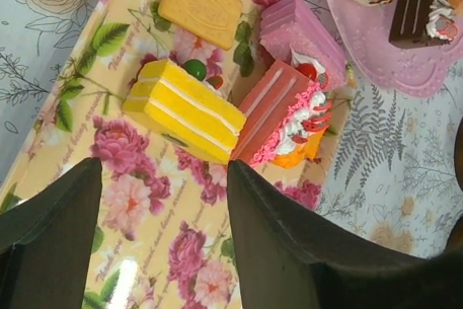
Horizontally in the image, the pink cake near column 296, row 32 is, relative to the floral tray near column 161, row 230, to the right.
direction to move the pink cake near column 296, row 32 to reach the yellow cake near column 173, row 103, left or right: left
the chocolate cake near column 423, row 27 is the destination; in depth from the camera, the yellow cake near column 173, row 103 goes farther
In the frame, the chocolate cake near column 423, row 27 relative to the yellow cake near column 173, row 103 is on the right.
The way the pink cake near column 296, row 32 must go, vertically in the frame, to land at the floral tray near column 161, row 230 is down.
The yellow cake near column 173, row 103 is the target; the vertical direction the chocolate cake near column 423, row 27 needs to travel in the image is down.
